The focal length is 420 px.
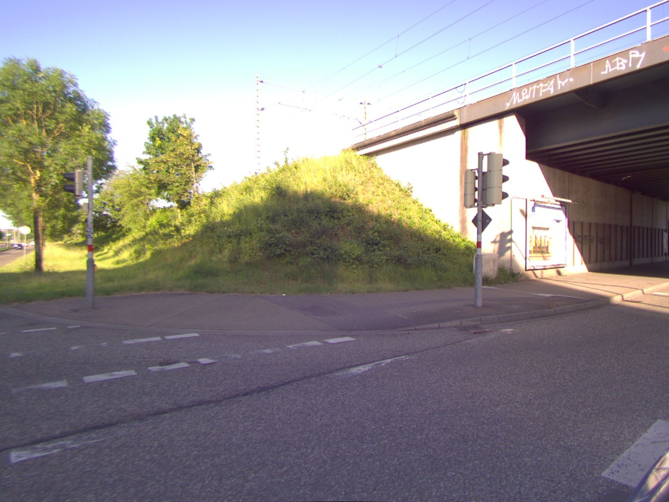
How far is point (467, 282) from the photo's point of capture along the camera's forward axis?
1345 centimetres

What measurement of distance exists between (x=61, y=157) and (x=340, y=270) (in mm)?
11486

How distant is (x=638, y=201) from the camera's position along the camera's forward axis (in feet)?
83.9

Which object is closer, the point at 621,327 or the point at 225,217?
the point at 621,327

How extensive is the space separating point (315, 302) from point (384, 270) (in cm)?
408

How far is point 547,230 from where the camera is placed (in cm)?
1686

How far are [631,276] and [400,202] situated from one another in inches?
396

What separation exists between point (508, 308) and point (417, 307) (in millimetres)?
2017

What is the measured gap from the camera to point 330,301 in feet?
33.7

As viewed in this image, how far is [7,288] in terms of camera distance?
12725mm

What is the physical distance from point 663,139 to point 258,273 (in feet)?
51.5

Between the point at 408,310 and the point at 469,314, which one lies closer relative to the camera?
the point at 469,314

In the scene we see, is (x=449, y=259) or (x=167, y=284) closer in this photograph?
(x=167, y=284)

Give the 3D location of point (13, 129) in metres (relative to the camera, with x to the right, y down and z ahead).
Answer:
(-11.81, -4.33, 15.50)

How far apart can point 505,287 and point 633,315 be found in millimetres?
4033

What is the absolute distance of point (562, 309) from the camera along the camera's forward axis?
9.65 metres

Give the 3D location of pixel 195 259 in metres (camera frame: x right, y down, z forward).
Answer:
(-5.26, 0.29, 15.90)

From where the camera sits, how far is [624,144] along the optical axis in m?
16.5

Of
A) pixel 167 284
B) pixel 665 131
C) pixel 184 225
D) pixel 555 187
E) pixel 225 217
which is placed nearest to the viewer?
pixel 167 284

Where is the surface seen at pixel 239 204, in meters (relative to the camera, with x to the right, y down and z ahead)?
(-4.82, -2.29, 21.19)

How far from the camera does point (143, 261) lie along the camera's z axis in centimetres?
2093

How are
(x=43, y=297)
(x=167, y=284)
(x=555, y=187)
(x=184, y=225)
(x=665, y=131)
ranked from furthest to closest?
(x=184, y=225) > (x=555, y=187) > (x=665, y=131) > (x=167, y=284) > (x=43, y=297)

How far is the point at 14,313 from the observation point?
9407 mm
